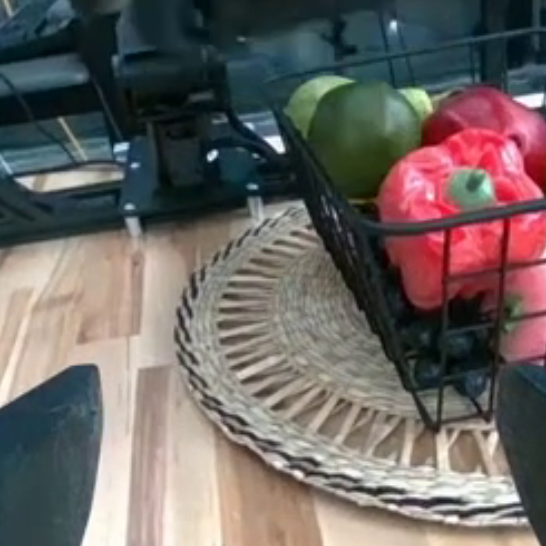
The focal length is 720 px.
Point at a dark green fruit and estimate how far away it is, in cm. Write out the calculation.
Location: (357, 132)
Opposite edges: (325, 170), (398, 89)
Span in the image = √((398 - 325)² + (170 - 89)²) = 109 px
True span ≈ 6.0 cm
Distance from the camera = focal length × true span / span in the image = 720 × 6.0 / 109 = 39.6 cm
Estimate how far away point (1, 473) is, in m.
0.070
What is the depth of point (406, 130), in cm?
38.8
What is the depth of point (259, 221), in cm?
60.1
